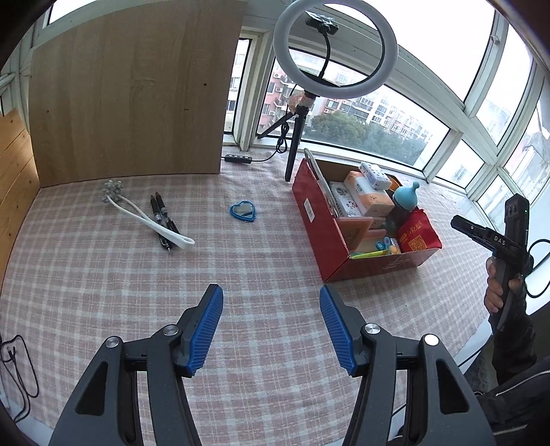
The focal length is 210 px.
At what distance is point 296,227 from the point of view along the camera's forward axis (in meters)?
0.42

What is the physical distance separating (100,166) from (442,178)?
1.52 metres

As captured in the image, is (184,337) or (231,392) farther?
(231,392)

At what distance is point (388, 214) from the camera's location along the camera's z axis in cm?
45.7

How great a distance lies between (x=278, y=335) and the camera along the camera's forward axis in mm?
285

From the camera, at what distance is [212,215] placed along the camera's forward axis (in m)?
0.39

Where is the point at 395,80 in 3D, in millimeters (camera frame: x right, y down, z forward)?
(356, -442, 410)

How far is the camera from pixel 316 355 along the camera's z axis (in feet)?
0.91

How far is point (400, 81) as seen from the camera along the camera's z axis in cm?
41.1

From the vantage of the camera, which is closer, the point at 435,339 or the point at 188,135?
the point at 435,339

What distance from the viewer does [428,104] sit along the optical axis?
0.48 m

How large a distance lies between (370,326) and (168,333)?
3.28 inches

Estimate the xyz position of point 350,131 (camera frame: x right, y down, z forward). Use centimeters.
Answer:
(27.3, -35.1, 63.5)

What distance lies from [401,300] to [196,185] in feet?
1.67

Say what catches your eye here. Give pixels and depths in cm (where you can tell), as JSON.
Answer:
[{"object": "wooden panel", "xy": [131, 96], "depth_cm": 28.9}, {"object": "tripod", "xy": [303, 113], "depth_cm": 43.4}, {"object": "blue heart-shaped mirror", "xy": [243, 210]}, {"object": "red cardboard box", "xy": [323, 226], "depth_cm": 35.8}]

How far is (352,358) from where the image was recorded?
64 mm

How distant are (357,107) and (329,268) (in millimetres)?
546
